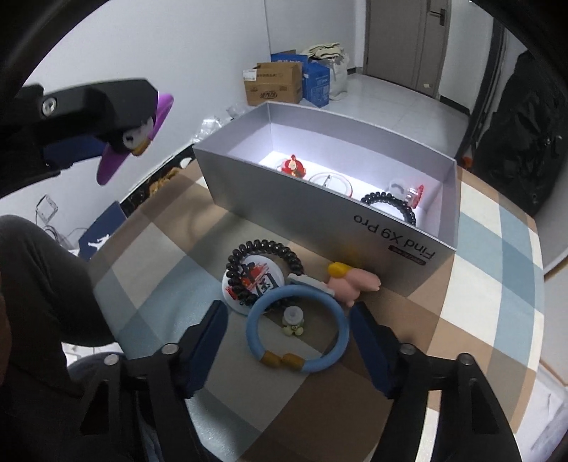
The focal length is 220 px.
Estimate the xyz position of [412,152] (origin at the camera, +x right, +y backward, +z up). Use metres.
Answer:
(0.100, -0.147, 0.077)

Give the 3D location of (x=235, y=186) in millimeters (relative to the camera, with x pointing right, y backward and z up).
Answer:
(-39, -150, 43)

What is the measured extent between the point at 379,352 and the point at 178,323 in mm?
128

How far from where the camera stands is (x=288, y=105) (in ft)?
0.569

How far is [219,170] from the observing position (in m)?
0.143

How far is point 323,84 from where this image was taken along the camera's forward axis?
1042 mm

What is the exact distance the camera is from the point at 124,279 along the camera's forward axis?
0.151 m

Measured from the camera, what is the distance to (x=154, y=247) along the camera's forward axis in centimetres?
16.7

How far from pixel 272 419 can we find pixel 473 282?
181 mm

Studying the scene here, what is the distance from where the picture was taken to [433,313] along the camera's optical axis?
12.6cm

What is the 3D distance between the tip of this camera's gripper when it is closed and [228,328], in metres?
0.044

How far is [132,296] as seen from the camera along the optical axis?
142mm

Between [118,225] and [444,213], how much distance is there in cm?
87.3

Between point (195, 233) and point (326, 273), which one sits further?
point (195, 233)

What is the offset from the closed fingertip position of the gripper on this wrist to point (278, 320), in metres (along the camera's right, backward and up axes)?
(-0.008, -0.004, -0.010)

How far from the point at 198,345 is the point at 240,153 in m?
0.169

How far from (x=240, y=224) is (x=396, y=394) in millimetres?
159

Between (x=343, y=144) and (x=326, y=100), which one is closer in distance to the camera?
(x=343, y=144)

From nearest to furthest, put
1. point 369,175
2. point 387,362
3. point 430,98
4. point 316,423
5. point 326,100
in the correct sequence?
1. point 387,362
2. point 316,423
3. point 369,175
4. point 326,100
5. point 430,98

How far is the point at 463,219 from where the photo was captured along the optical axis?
0.557 ft

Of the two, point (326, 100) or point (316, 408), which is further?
point (326, 100)

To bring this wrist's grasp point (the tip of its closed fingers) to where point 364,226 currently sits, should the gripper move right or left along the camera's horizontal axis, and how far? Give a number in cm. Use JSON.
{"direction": "right", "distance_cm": 3.8}

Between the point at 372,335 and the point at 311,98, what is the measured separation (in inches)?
52.28

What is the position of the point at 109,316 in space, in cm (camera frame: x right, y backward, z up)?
(-15.4, -13.2, -5.9)

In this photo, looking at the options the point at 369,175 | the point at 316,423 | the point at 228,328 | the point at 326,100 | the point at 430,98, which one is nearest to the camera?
the point at 316,423

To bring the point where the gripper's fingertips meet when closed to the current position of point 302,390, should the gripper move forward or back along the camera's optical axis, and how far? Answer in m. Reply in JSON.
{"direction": "back", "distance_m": 0.021}

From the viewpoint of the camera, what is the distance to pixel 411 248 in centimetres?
10.1
